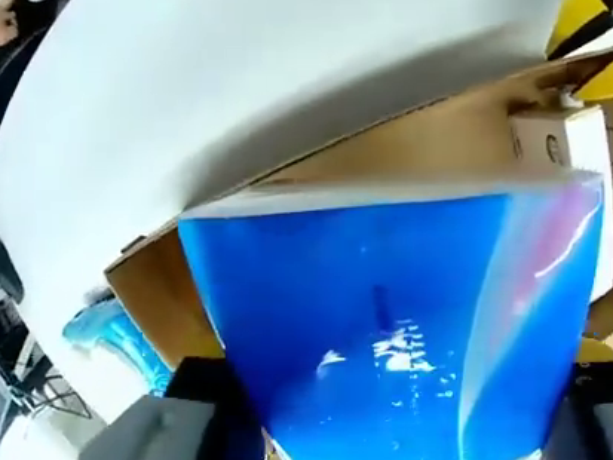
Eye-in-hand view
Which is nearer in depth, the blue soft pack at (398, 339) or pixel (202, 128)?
The blue soft pack at (398, 339) is closer to the camera.
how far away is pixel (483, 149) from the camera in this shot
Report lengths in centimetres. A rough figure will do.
That's 17 centimetres.
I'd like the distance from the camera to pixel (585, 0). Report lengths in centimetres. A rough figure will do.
The camera is 7 centimetres from pixel (585, 0).
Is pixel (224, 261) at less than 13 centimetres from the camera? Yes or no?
Yes.
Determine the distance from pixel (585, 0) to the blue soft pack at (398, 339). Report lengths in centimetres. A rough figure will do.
Approximately 16 centimetres.
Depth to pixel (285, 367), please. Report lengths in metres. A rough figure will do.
That's 0.07 metres.
